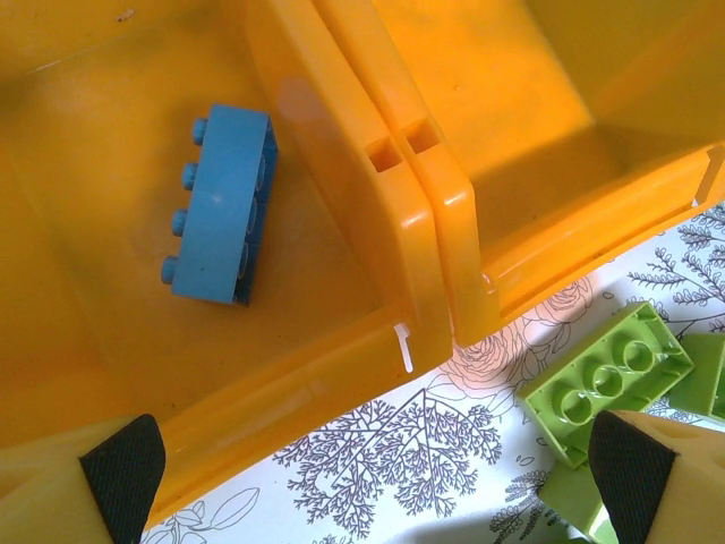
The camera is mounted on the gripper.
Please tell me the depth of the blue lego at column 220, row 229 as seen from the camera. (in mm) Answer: 138 millimetres
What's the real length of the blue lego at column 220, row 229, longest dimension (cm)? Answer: 6.2 centimetres
